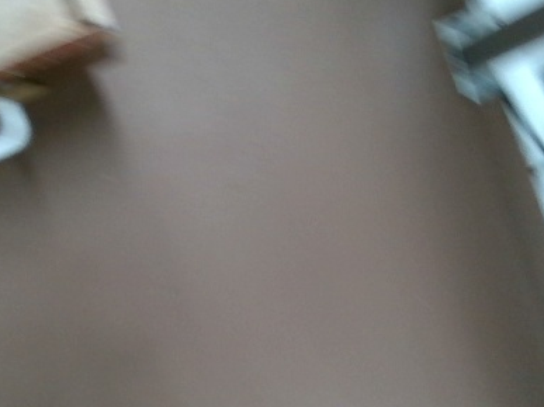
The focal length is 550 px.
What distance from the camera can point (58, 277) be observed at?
50.2cm

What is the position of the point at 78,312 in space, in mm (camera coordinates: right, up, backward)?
(-187, -105, -505)

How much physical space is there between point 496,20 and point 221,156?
0.293 metres

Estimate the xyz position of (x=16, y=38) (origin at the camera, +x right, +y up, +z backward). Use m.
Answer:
(-0.187, 0.121, -0.388)

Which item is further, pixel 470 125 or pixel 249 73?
pixel 470 125

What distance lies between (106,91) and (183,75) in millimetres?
76

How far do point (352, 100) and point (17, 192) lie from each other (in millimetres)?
341

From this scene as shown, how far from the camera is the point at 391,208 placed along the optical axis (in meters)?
0.574

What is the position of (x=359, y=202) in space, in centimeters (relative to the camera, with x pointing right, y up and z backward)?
(8.8, 0.0, -56.7)

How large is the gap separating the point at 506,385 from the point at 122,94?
50.4 centimetres

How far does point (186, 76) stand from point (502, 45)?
30.1 cm

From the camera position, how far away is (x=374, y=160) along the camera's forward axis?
571mm

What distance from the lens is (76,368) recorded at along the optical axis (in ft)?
1.653

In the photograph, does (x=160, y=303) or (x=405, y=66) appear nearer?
(x=160, y=303)

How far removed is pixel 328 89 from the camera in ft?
1.842

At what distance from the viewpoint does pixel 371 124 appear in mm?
571

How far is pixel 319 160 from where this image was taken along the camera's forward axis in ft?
1.833

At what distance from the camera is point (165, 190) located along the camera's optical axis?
20.67 inches

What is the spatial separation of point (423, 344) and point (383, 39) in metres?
0.318

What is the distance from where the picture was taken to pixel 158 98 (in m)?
0.525

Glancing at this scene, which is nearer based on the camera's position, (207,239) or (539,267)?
(207,239)
